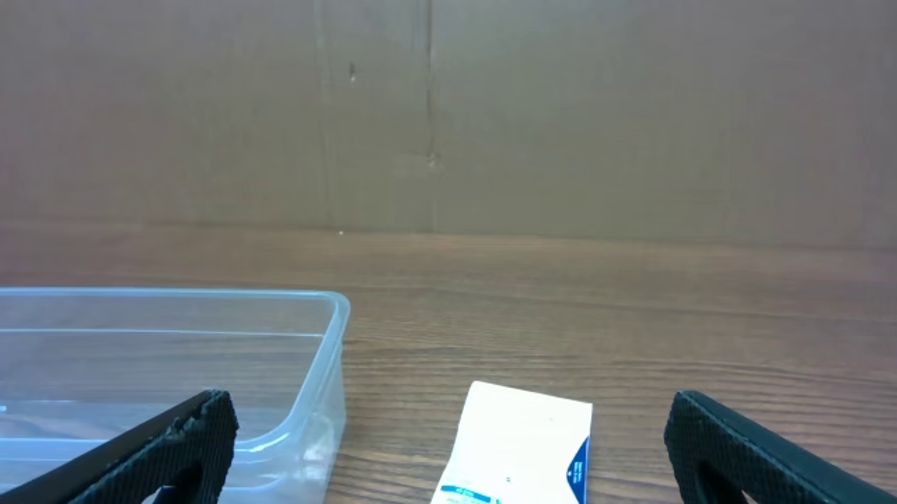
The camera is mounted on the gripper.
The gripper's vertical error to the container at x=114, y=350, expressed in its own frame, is 16.0 centimetres down.
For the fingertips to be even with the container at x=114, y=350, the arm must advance 23.1 centimetres.
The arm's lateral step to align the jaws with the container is 27.5 centimetres left.
